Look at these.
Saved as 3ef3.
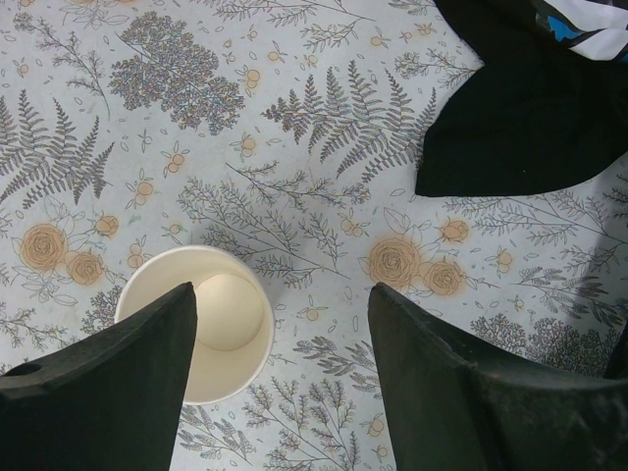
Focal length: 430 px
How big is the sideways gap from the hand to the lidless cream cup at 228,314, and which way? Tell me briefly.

Around 44 millimetres to the left.

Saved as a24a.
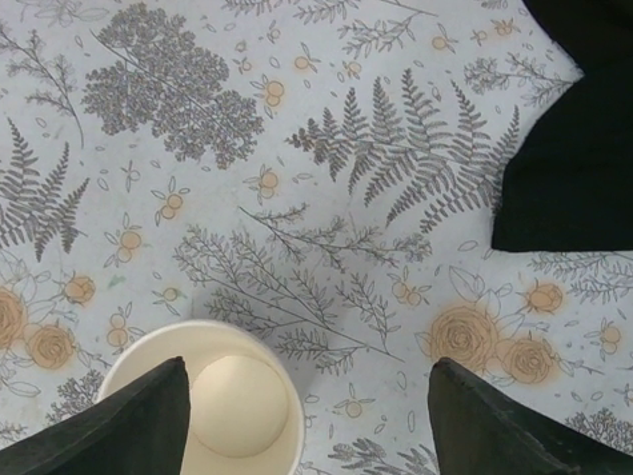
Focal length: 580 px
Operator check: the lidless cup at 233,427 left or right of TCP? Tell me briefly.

Left, no doubt.

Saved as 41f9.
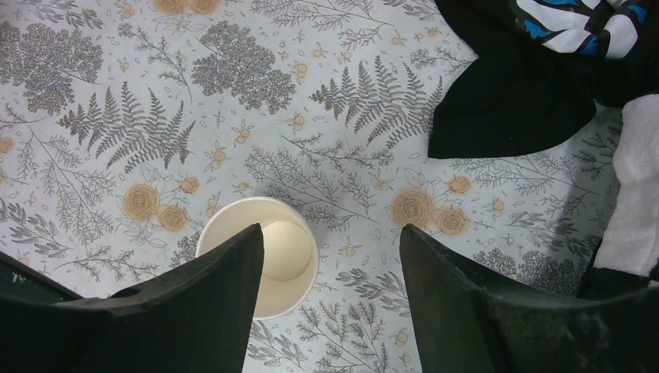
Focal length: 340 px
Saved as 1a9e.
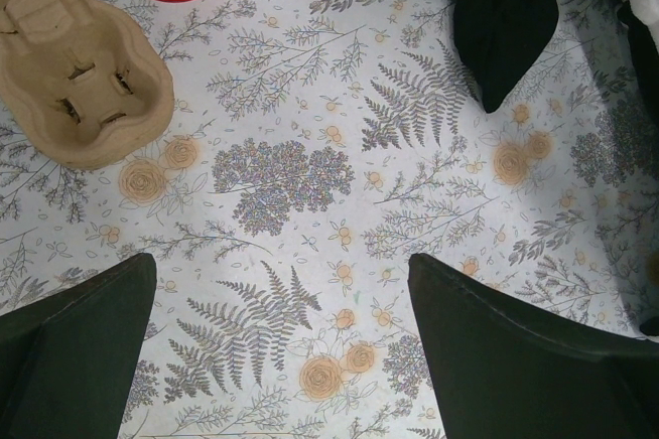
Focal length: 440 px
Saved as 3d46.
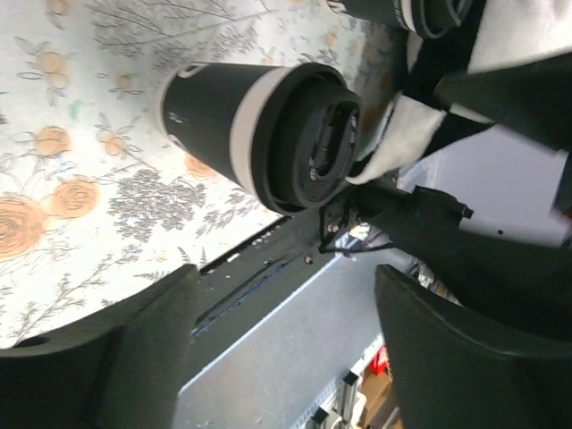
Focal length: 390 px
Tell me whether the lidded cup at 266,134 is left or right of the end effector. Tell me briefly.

Looks like left.

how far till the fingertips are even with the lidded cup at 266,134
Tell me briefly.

Estimated 75 millimetres.

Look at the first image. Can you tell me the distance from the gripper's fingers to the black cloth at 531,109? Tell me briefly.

I'd put it at 292 millimetres.

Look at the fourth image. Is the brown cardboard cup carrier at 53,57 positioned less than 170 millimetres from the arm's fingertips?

Nope.

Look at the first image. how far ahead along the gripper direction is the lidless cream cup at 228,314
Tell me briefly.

92 millimetres ahead.

